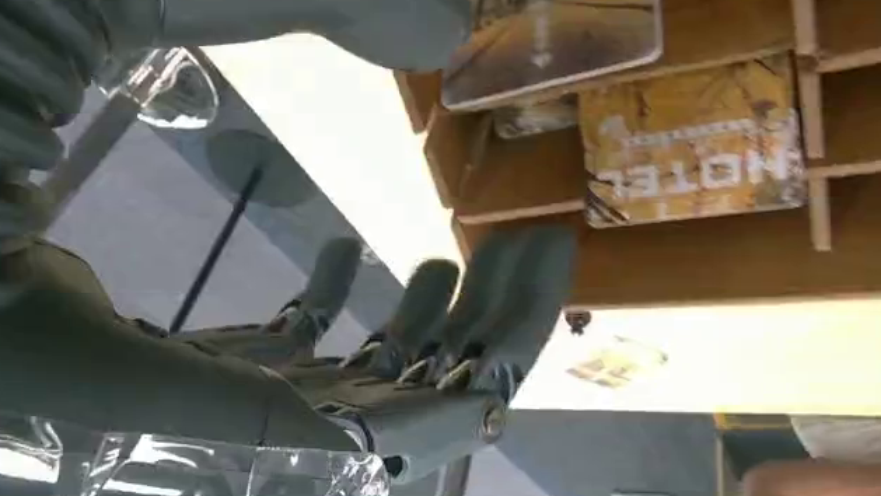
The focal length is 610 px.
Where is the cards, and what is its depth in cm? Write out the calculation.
Location: (694, 143)
Edge pixels: (583, 155), (799, 130)
Size in pixels = sqrt((799 - 583)^2 + (155 - 130)^2) = 217 px
True size: about 5.3 cm
Distance = focal length * true size / size in pixels = 610 * 5.3 / 217 = 14.9 cm
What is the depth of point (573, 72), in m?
0.136
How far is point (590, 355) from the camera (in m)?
0.487
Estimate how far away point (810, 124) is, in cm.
14.0
